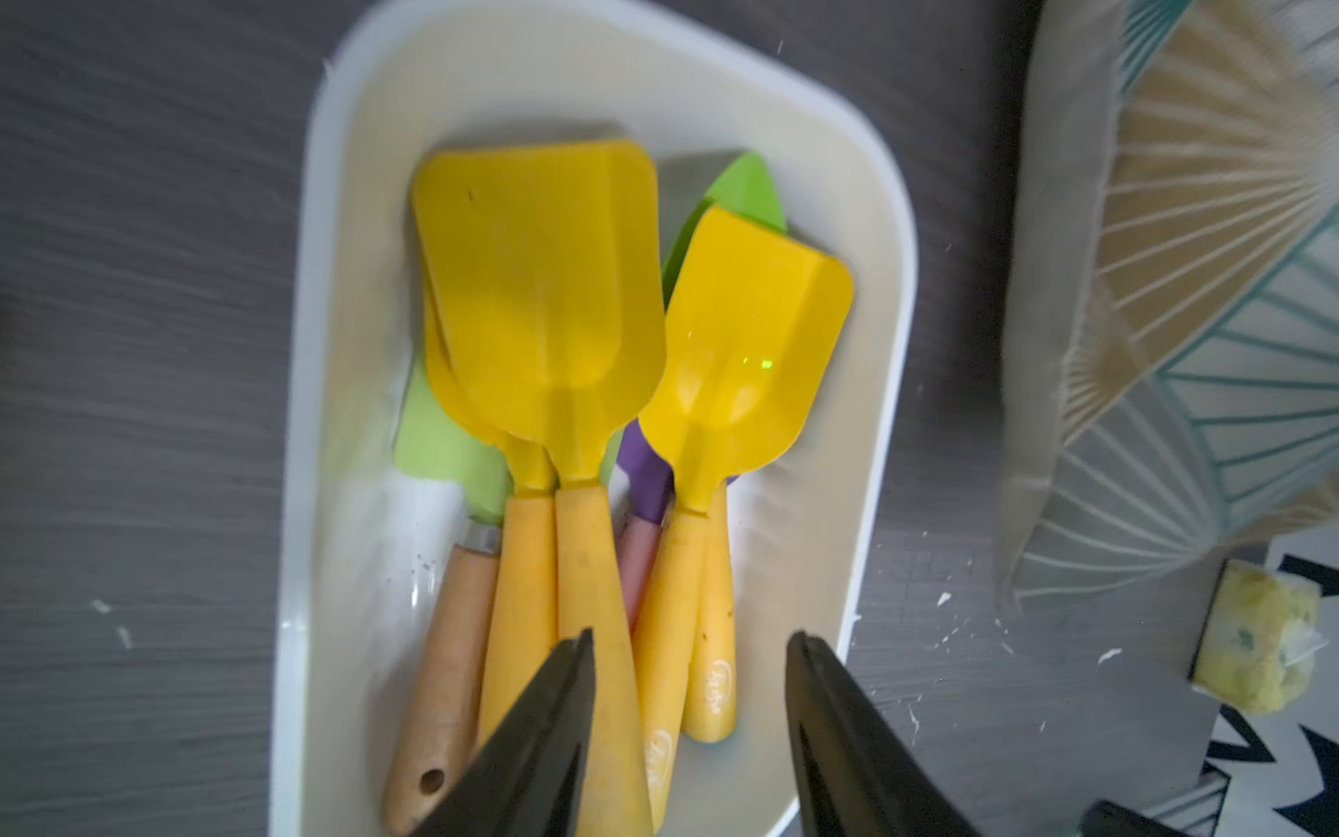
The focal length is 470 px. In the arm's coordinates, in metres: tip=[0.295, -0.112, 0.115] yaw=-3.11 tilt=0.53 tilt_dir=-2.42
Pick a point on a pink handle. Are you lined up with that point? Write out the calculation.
Pink handle: at (639, 542)
Spot straight below the gripper: (607, 556)
Offset right in the image ≈ 0.019 m
Offset up in the image ≈ -0.008 m, ignoring height (the point only appears above the landing spot because of the viewpoint)
Image right, in the arm's axes = (cos(yaw), sin(yaw)) = (cos(-3.11), sin(-3.11)) = (-1.000, -0.032)
Image up, in the arm's axes = (-sin(yaw), cos(yaw)) = (0.032, -1.000)
Move = offset right × image right + offset up × image up = 0.019 × (-1.000, -0.032) + (-0.008) × (0.032, -1.000) = (-0.019, 0.007) m
Goal = tip + move = (0.295, -0.112) + (-0.019, 0.007) = (0.276, -0.105) m
Distance to move = √((-0.019)² + 0.007²) = 0.02025 m
Lined up (within 0.02 m)? 0.02025 ≥ 0.02, so no
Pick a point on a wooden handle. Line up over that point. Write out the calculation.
Wooden handle: at (434, 745)
Spot straight below the gripper: (607, 556)
Offset right in the image ≈ -0.053 m
Offset up in the image ≈ -0.053 m
Image right, in the arm's axes = (cos(yaw), sin(yaw)) = (cos(-3.11), sin(-3.11)) = (-1.000, -0.032)
Image up, in the arm's axes = (-sin(yaw), cos(yaw)) = (0.032, -1.000)
Move = offset right × image right + offset up × image up = -0.053 × (-1.000, -0.032) + (-0.053) × (0.032, -1.000) = (0.051, 0.055) m
Goal = tip + move = (0.295, -0.112) + (0.051, 0.055) = (0.346, -0.057) m
Distance to move = √(0.051² + 0.055²) = 0.075 m
Lined up before the move (within 0.02 m)? 0.075 ≥ 0.02, so no
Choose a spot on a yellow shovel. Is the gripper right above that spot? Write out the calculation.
Yellow shovel: at (760, 303)
Spot straight below the gripper: (607, 556)
Offset right in the image ≈ 0.059 m
Offset up in the image ≈ 0.073 m
Image right, in the arm's axes = (cos(yaw), sin(yaw)) = (cos(-3.11), sin(-3.11)) = (-1.000, -0.032)
Image up, in the arm's axes = (-sin(yaw), cos(yaw)) = (0.032, -1.000)
Move = offset right × image right + offset up × image up = 0.059 × (-1.000, -0.032) + 0.073 × (0.032, -1.000) = (-0.057, -0.075) m
Goal = tip + move = (0.295, -0.112) + (-0.057, -0.075) = (0.238, -0.187) m
Distance to move = √((-0.057)² + (-0.075)²) = 0.094 m
Lined up (within 0.02 m)? 0.094 ≥ 0.02, so no
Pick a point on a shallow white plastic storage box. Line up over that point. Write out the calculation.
Shallow white plastic storage box: at (360, 614)
Spot straight below the gripper: (607, 556)
Offset right in the image ≈ -0.073 m
Offset up in the image ≈ -0.019 m
Image right, in the arm's axes = (cos(yaw), sin(yaw)) = (cos(-3.11), sin(-3.11)) = (-1.000, -0.032)
Image up, in the arm's axes = (-sin(yaw), cos(yaw)) = (0.032, -1.000)
Move = offset right × image right + offset up × image up = -0.073 × (-1.000, -0.032) + (-0.019) × (0.032, -1.000) = (0.072, 0.021) m
Goal = tip + move = (0.295, -0.112) + (0.072, 0.021) = (0.367, -0.091) m
Distance to move = √(0.072² + 0.021²) = 0.075 m
Lined up before the move (within 0.02 m)? 0.075 ≥ 0.02, so no
